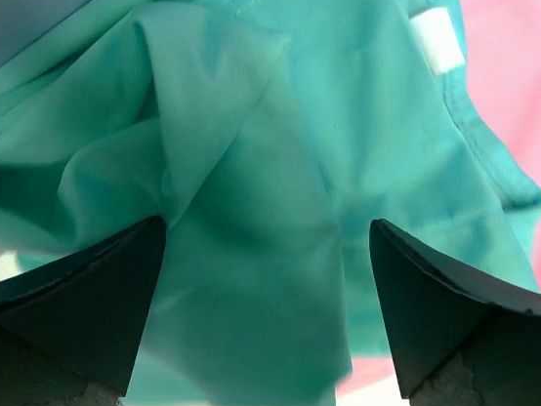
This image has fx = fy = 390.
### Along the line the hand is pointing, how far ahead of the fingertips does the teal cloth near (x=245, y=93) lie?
3 cm

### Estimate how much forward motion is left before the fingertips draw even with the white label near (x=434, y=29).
7 cm

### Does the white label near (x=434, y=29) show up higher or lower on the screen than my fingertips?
Higher

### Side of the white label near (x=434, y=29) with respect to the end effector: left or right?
Right

